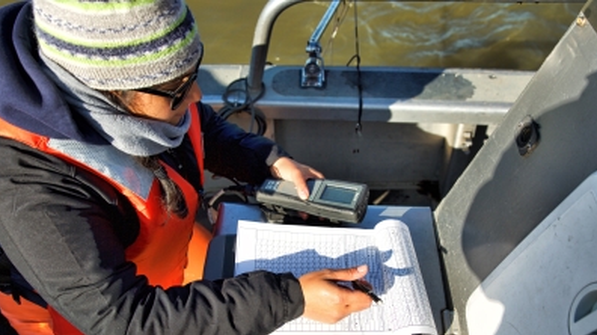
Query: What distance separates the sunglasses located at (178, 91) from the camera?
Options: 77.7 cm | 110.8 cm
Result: 110.8 cm
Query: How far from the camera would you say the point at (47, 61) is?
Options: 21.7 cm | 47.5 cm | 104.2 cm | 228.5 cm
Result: 104.2 cm
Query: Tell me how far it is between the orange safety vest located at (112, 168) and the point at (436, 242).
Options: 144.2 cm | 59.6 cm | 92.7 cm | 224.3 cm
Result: 59.6 cm
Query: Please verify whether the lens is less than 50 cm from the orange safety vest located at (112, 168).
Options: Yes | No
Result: No
